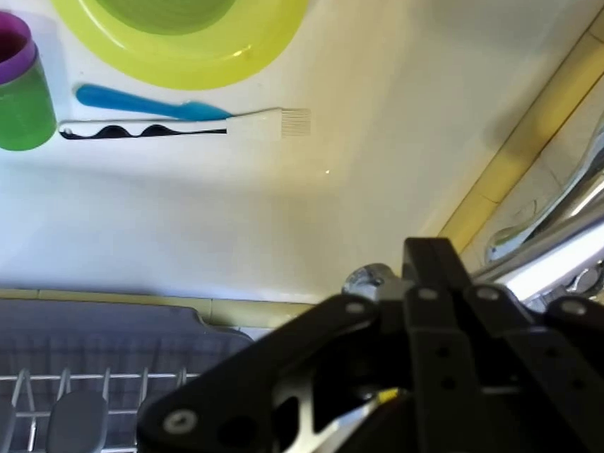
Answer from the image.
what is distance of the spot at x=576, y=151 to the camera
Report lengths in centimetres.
37.0 cm
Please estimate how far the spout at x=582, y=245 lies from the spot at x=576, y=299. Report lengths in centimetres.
9.4 cm
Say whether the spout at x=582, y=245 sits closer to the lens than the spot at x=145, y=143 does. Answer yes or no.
yes
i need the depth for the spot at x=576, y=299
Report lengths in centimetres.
11.8 cm
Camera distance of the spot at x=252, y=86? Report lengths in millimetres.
525 mm
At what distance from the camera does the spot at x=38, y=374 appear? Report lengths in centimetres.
45.6 cm
